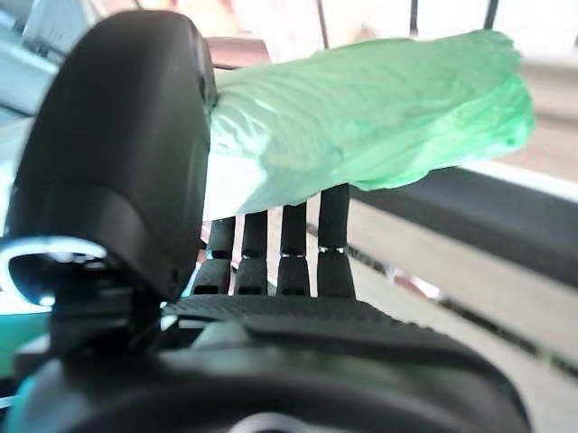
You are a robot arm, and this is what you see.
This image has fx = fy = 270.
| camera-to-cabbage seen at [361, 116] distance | 10.4 centimeters. |
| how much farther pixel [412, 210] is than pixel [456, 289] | 4.8 centimeters. |
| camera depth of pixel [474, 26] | 26.0 centimeters. |
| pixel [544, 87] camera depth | 24.3 centimeters. |
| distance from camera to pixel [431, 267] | 24.3 centimeters. |
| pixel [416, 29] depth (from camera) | 29.7 centimeters. |
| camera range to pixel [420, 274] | 24.4 centimeters. |
